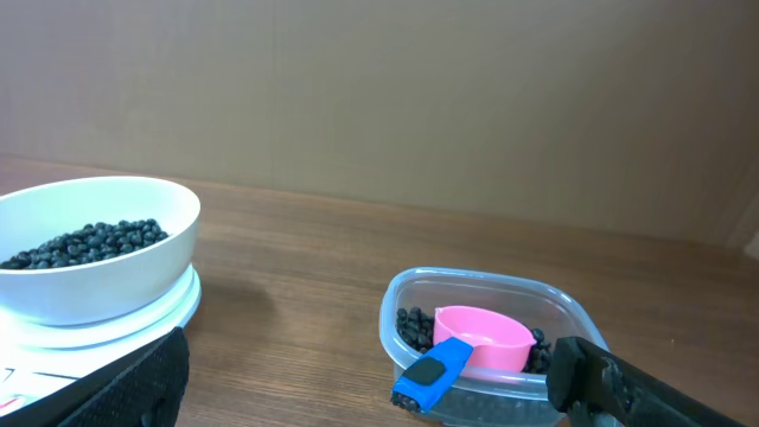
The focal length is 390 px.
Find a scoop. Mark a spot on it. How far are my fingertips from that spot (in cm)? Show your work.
Where the fingertips would meet: at (374, 354), depth: about 9.5 cm
Scoop: at (493, 325), depth: about 31.7 cm
Forward = object depth - fingertip depth = 31.7 - 9.5 = 22.2 cm
Right of the fingertips: about 9.8 cm
Down from the fingertips: about 5.8 cm
Total distance = sqrt(forward^2 + right^2 + down^2) = sqrt(22.2^2 + 9.8^2 + 5.8^2) = 25.0 cm
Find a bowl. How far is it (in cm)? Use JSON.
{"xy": [90, 292], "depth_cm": 26.0}
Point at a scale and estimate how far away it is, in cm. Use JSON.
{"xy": [51, 355], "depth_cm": 27.7}
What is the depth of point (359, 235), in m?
0.534
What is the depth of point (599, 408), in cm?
8.0
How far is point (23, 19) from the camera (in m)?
0.575
